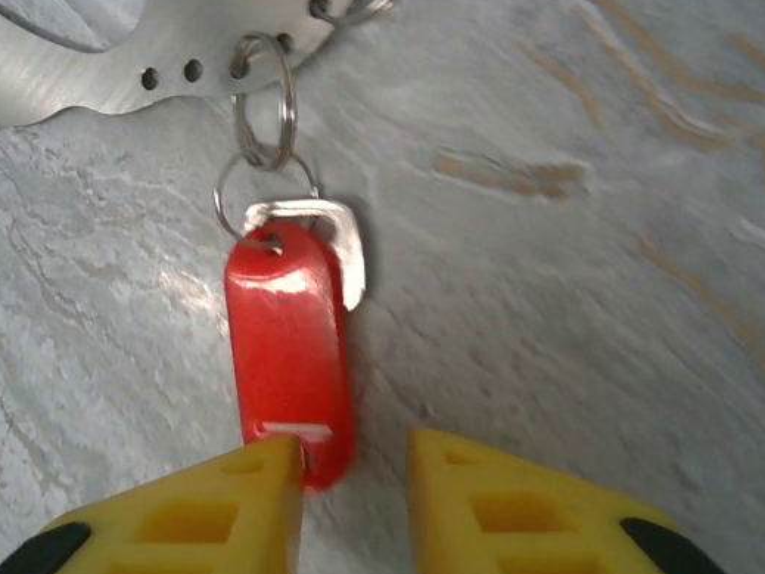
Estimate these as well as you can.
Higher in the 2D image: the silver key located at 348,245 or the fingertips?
The silver key located at 348,245 is higher in the 2D image.
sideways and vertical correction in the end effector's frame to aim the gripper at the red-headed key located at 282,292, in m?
The alignment correction needed for the red-headed key located at 282,292 in the gripper's own frame is 0.012 metres to the left and 0.022 metres up.
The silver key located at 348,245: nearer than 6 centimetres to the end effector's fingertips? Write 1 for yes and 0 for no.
1
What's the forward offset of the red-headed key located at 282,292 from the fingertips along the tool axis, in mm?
Around 16 millimetres forward.
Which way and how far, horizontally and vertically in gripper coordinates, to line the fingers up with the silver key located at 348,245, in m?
In the gripper's frame, pointing the fingers straight at the silver key located at 348,245 calls for a shift of 0.001 metres to the left and 0.029 metres up.
